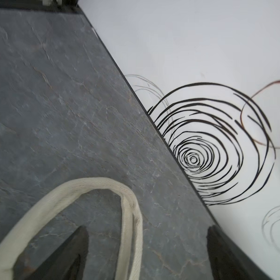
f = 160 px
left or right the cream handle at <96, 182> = left
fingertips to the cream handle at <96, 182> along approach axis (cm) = 10
